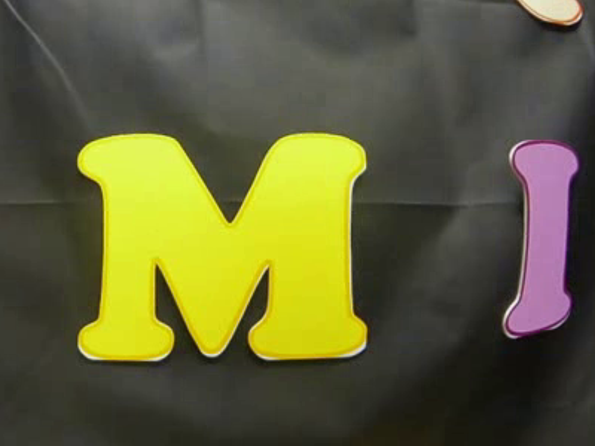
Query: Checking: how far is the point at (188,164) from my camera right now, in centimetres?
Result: About 52.6 centimetres
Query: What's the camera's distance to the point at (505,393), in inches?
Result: About 24.4 inches
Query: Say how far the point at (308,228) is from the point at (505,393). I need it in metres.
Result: About 0.409 metres
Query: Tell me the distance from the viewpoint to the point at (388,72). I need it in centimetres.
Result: About 64.4 centimetres
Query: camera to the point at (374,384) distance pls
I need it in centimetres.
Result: About 59.1 centimetres
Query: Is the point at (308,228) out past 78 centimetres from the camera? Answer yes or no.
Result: No
